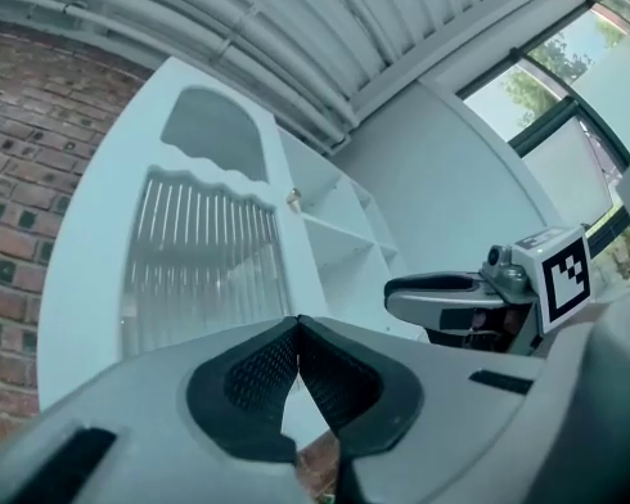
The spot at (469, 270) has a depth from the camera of 0.916 metres.
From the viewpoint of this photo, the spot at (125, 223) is 0.117 metres away.
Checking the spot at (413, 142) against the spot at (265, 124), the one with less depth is the spot at (265, 124).
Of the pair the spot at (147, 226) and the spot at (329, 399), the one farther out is the spot at (147, 226).
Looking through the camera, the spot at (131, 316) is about 0.108 metres away.
